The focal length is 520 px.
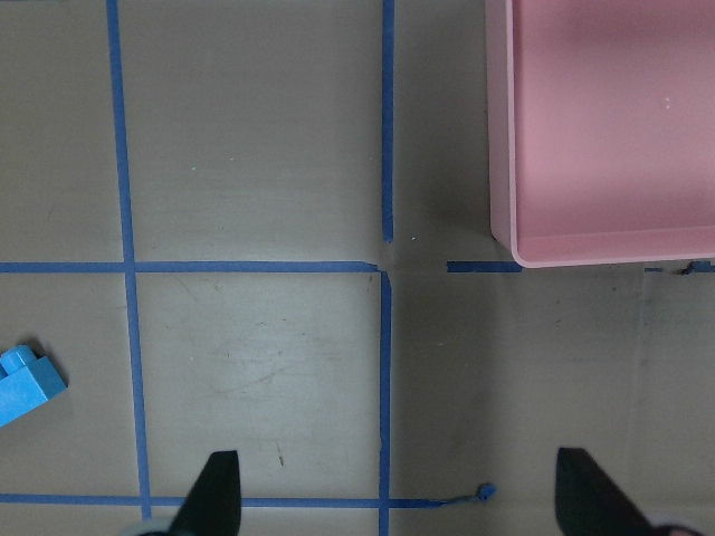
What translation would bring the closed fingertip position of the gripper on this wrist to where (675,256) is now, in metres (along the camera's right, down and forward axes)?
(0.213, -0.067, 0.209)

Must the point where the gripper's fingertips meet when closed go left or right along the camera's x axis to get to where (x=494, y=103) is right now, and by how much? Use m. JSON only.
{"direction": "right", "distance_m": 0.097}

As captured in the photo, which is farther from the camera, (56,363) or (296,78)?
(56,363)

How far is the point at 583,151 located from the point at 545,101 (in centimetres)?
5.6

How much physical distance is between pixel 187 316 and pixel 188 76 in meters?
0.218

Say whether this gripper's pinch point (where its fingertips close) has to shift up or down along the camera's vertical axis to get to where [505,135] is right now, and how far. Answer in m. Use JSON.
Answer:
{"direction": "up", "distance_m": 0.158}

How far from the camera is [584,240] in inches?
17.94

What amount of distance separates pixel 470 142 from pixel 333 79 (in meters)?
0.133

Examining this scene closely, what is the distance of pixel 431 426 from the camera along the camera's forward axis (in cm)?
50.3

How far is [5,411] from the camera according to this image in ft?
1.559

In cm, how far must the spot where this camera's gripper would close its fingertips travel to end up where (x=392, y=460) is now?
37.3

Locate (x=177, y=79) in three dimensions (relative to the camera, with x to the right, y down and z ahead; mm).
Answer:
(-162, -168, 457)

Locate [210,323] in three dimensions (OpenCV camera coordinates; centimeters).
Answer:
(-14.2, 5.0, 49.1)

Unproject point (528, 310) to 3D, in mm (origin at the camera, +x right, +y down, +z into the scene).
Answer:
(157, 38, 484)

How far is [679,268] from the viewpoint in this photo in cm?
47.5

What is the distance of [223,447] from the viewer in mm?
511

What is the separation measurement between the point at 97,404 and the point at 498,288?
40.3cm

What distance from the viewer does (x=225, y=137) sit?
1.523 ft

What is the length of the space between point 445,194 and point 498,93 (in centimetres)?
10.1

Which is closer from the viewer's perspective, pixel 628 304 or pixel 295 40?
pixel 295 40

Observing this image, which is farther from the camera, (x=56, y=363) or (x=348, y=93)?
(x=56, y=363)

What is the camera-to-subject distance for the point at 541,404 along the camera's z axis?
498 millimetres

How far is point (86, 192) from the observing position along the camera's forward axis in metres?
0.474

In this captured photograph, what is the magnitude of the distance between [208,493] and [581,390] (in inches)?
17.83

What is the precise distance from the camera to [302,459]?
1.677 ft
